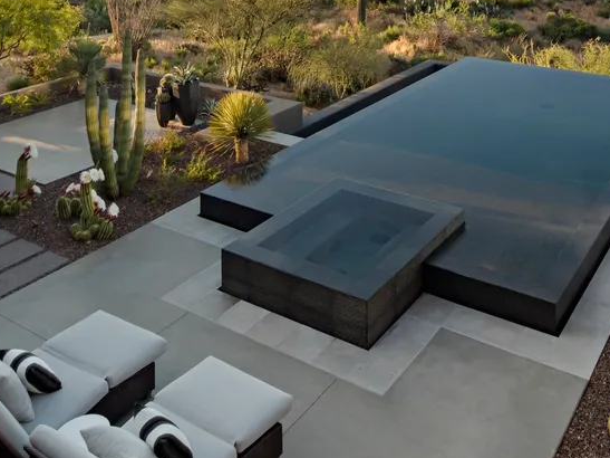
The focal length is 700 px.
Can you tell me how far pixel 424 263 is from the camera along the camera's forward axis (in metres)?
6.76

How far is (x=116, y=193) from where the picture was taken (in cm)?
891

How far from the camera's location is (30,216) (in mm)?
8600

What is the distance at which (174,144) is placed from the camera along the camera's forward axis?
10.5 m

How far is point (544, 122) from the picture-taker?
1077 centimetres

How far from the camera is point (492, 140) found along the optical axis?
10.1m

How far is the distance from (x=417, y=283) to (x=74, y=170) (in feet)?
18.0

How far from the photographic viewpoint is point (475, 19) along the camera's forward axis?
22.1 meters

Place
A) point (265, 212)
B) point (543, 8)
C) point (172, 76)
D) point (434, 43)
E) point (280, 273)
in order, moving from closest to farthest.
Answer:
1. point (280, 273)
2. point (265, 212)
3. point (172, 76)
4. point (434, 43)
5. point (543, 8)

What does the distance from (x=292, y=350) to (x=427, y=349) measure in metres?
1.16

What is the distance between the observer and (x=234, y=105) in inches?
392

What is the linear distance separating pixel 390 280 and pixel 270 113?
525 centimetres

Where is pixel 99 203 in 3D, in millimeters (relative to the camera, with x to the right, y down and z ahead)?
(-2210, -290, 8003)

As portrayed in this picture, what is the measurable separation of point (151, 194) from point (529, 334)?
510 cm

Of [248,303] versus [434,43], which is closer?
[248,303]

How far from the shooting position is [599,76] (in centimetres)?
1287

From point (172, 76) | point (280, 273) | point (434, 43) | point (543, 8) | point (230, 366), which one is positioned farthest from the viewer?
point (543, 8)

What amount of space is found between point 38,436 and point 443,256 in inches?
163

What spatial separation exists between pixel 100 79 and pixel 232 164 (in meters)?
2.01

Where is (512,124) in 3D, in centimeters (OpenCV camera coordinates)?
(332, -167, 1071)

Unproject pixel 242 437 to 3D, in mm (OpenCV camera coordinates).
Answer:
(-362, 1275, 4425)

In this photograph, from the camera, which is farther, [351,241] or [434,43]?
[434,43]

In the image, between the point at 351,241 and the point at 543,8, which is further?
the point at 543,8
